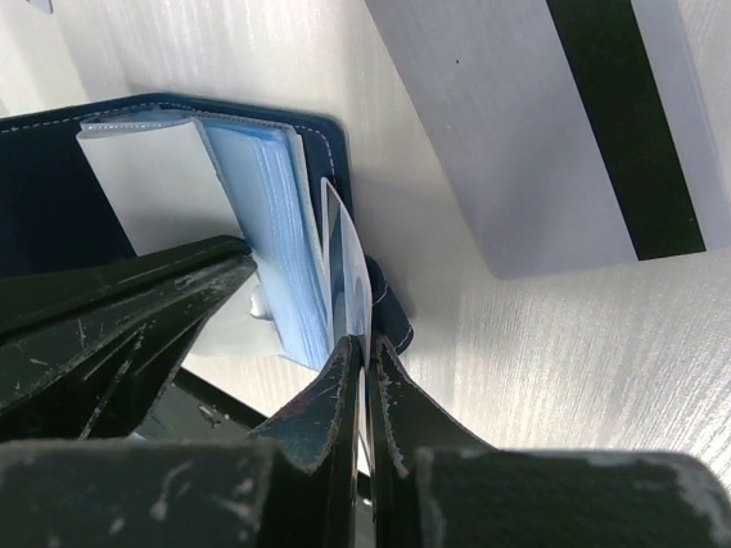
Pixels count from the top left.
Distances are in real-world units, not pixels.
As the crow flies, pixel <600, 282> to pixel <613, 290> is 3 mm.
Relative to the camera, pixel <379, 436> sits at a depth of 77 mm.
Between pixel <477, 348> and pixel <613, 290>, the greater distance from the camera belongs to pixel <477, 348>.
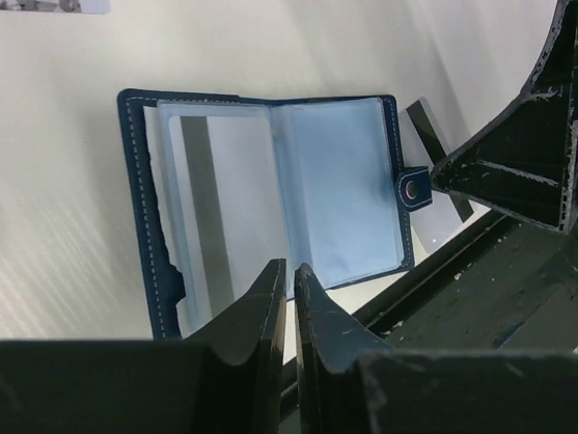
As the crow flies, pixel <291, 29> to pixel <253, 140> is 74 mm.
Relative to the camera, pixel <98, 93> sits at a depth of 176 mm.
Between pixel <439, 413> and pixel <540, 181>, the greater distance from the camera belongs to pixel <540, 181>.
